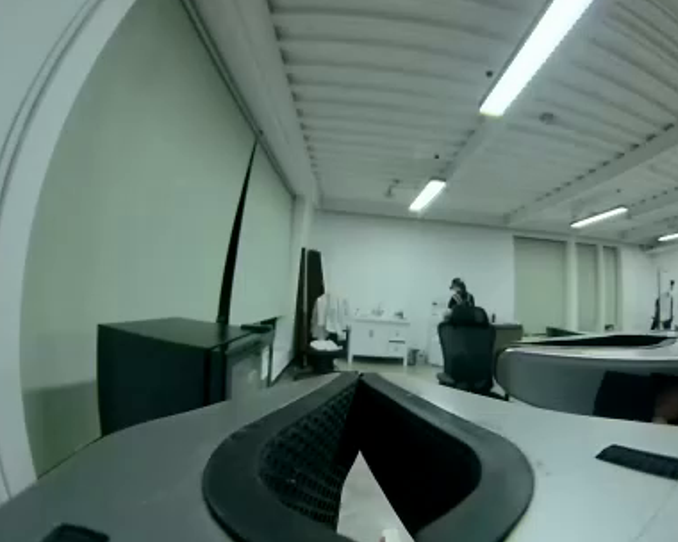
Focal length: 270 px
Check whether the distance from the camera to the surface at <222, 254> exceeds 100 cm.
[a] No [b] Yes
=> [b] Yes
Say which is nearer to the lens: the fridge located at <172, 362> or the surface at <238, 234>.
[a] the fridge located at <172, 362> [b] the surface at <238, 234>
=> [a] the fridge located at <172, 362>
